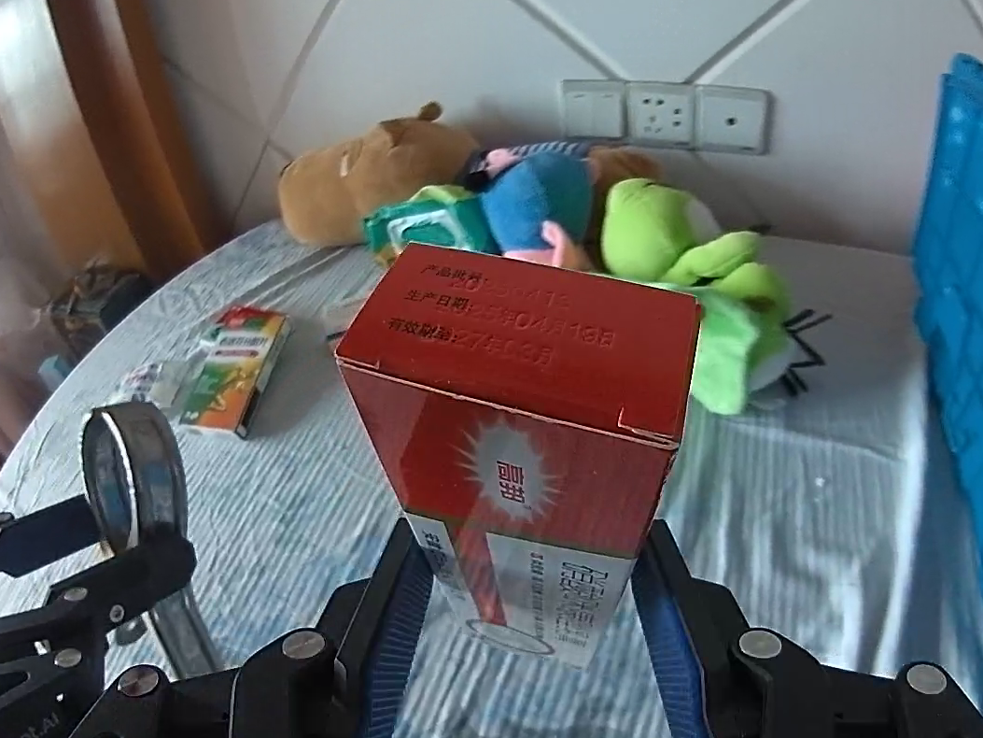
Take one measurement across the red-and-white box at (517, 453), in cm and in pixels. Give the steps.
Physical size ≈ 4.0 cm
Edge pixels: (360, 417), (662, 487)
Size in pixels = √((662 − 360)² + (487 − 417)²) = 310 px
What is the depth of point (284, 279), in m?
0.710
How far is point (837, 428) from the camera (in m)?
0.452
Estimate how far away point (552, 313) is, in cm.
7.2
